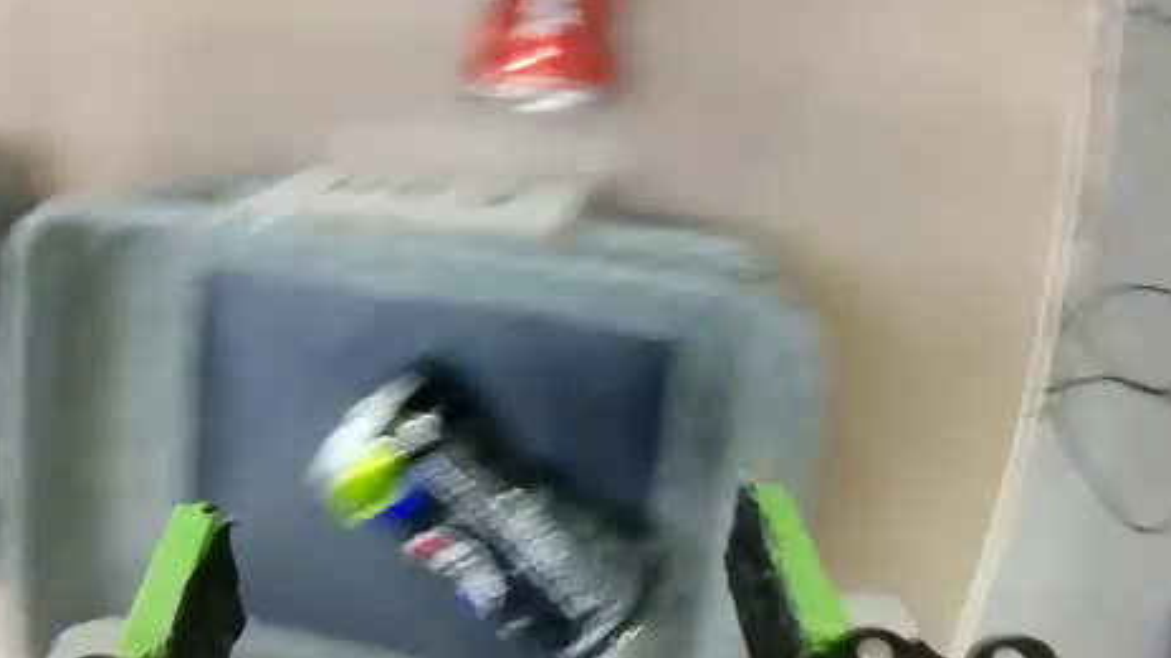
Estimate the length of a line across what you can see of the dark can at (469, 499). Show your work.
True size: about 13.1 cm
Opposite edges: (348, 414), (641, 621)
Size in pixels = sqrt((641 - 348)^2 + (621 - 414)^2) = 359 px
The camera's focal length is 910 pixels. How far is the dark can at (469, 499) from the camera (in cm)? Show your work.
Distance = focal length * true size / size in pixels = 910 * 13.1 / 359 = 33.2 cm
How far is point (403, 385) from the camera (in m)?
0.330
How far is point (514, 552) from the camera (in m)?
0.318
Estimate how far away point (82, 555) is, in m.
0.375
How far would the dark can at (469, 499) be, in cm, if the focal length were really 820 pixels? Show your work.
Distance = focal length * true size / size in pixels = 820 * 13.1 / 359 = 29.9 cm
